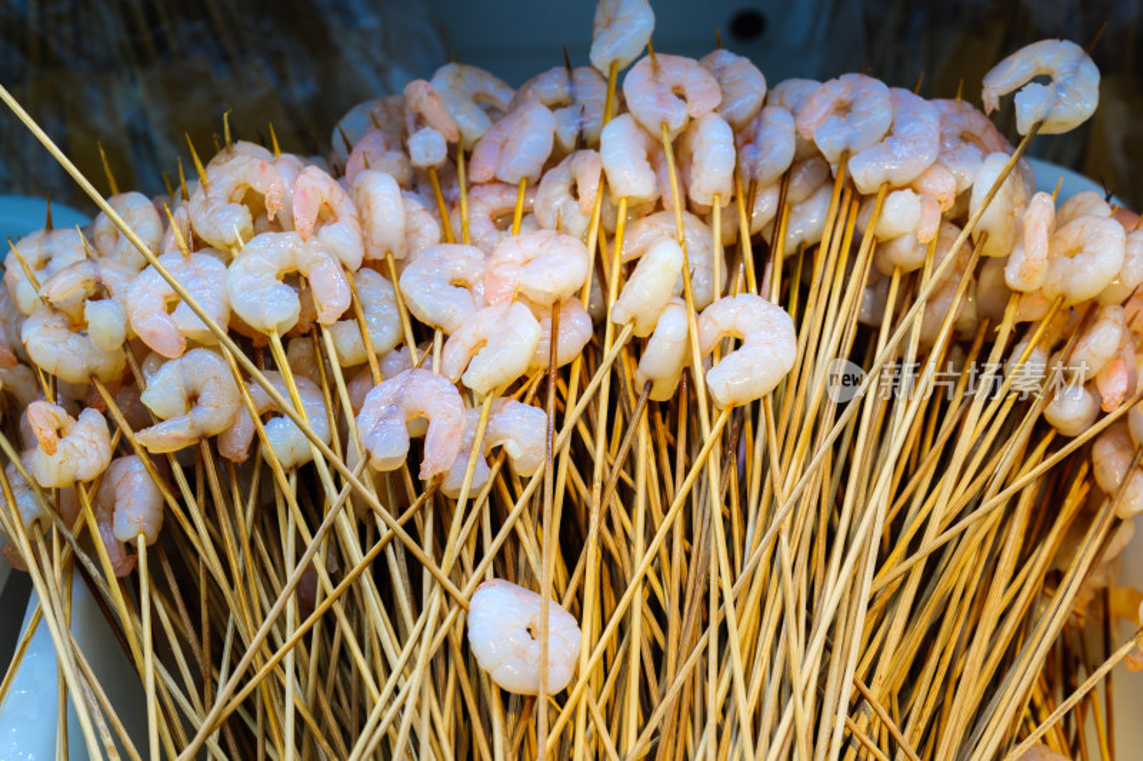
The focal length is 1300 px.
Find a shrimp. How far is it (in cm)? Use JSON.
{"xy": [279, 296], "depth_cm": 42.3}
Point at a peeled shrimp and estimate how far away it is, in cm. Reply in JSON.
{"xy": [520, 638], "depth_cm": 39.1}
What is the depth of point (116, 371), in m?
0.452
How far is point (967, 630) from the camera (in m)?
0.453
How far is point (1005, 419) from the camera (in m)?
0.461
